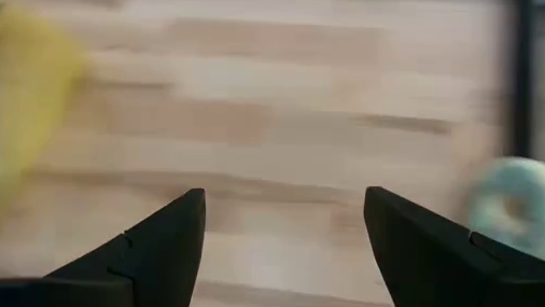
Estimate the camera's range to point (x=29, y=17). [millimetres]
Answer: Roughly 383 mm from the viewpoint.
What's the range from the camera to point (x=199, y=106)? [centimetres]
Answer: About 36.0 cm.
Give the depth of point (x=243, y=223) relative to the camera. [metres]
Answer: About 0.344 m.
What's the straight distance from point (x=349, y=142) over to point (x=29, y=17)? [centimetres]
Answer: The distance is about 38.3 cm.
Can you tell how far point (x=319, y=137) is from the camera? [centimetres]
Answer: Approximately 34.8 cm.
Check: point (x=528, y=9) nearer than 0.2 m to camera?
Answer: No.
